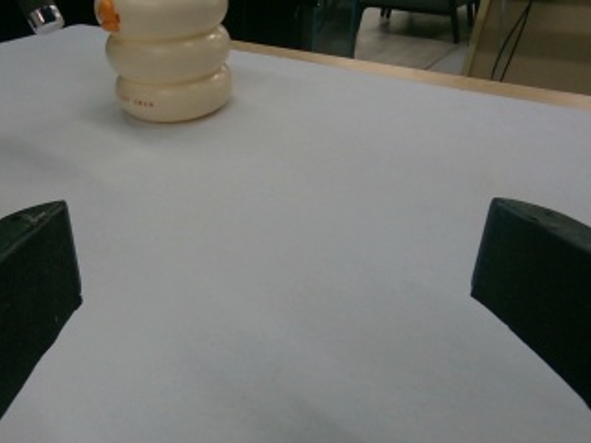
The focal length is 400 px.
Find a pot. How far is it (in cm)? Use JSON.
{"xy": [170, 65], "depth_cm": 30.2}
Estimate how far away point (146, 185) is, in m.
0.262
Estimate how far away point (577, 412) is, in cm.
13.5
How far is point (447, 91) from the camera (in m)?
0.363
